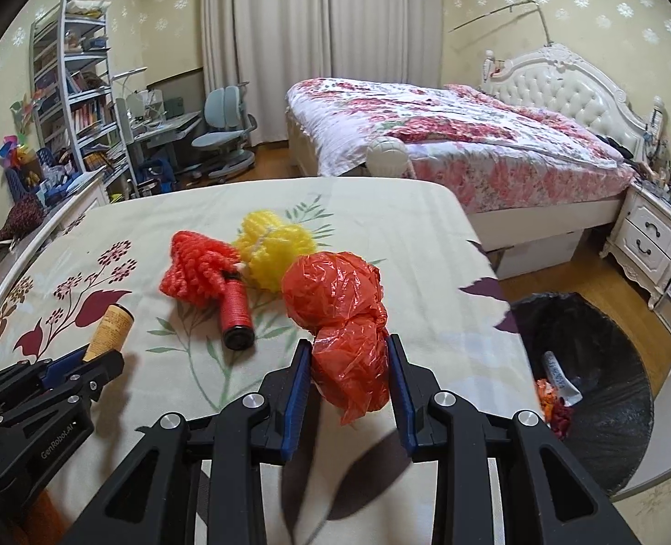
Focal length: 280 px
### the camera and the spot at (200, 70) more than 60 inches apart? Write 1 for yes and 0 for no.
1

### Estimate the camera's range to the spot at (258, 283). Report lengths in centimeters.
Roughly 20.4 centimeters.

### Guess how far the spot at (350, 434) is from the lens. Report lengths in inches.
The depth is 5.4 inches.

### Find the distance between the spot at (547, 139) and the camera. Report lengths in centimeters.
Somewhere near 78.3 centimeters.

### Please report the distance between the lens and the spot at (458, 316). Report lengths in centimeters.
It's roughly 19.6 centimeters from the lens.

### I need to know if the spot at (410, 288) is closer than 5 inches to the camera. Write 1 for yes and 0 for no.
0

